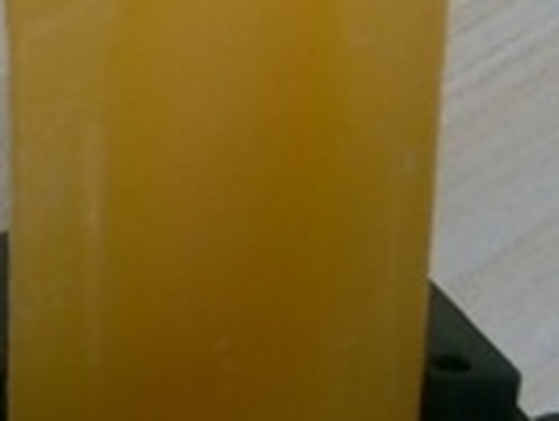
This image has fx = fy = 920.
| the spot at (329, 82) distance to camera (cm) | 6.3 |
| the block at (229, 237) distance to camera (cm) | 6.3 |
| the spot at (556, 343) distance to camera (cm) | 17.3 |
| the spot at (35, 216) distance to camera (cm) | 6.2 |
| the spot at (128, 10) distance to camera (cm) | 6.0 |
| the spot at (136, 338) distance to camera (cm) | 6.3 |
